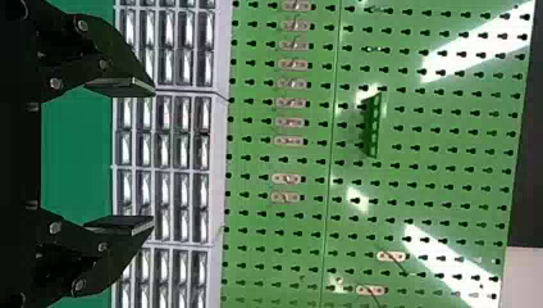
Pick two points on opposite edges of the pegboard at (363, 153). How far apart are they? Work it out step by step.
Real span ~ 75.8 cm
Endpoints: (230, 148), (515, 159)
Apparent span = sqrt((515 - 230)**2 + (159 - 148)**2) = 285 px
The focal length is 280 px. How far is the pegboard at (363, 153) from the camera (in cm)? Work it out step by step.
Distance = focal length * real span / apparent span = 280 * 75.8 / 285 = 74.5 cm
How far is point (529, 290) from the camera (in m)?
0.89
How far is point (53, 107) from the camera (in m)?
0.44
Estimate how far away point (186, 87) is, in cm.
58.1
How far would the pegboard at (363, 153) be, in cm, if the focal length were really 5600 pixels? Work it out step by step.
Distance = focal length * real span / apparent span = 5600 * 75.8 / 285 = 1489.4 cm
